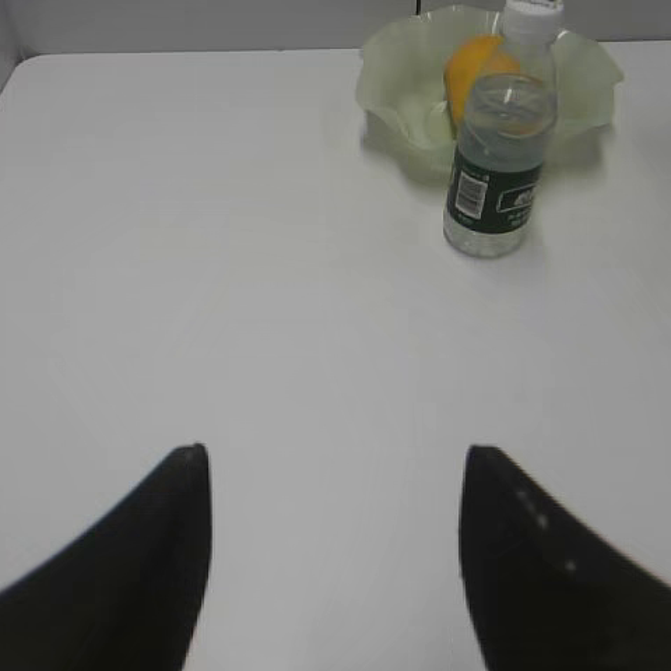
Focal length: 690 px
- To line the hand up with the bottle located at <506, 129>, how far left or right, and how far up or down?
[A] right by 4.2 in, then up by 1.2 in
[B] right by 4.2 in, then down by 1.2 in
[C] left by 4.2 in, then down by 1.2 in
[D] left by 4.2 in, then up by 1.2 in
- A
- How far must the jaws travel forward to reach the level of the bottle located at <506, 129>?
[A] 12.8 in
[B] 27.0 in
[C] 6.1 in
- A
